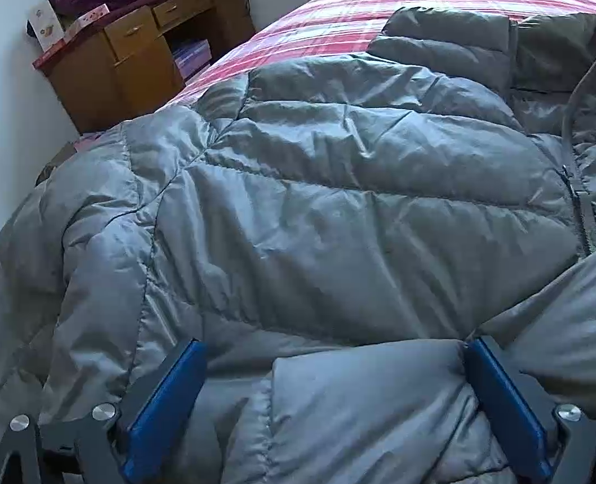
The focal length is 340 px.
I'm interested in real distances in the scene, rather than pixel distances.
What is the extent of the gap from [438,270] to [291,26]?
0.494m

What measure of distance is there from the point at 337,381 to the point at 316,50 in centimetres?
34.3

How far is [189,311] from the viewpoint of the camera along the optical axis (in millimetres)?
112

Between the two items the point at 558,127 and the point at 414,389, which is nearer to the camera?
the point at 414,389

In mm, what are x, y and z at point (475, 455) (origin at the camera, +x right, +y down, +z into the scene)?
(42, 53, 64)

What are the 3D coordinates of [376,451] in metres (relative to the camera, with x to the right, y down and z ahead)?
(0.017, 0.050, 0.069)

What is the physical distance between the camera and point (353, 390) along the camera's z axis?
0.265 ft

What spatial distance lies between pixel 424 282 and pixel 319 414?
0.172 ft

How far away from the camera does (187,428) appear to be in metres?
0.084

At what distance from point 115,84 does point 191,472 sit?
1.501 metres

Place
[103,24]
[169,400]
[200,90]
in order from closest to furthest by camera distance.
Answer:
[169,400], [200,90], [103,24]

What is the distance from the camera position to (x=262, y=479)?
68 millimetres

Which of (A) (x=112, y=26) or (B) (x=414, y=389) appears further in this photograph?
(A) (x=112, y=26)

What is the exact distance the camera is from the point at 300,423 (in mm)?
77

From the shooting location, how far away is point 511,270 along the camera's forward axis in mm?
97

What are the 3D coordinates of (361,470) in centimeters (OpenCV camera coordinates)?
(1.3, 5.3, 6.6)

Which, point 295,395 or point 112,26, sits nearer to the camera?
point 295,395

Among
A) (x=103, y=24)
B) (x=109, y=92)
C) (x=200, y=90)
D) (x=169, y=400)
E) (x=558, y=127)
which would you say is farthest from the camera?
(x=109, y=92)

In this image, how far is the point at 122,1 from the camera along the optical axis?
1070 mm

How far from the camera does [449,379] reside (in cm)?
8.3

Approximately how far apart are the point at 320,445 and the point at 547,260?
0.094m

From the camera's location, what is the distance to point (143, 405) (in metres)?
0.070

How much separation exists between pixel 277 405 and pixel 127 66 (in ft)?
5.044
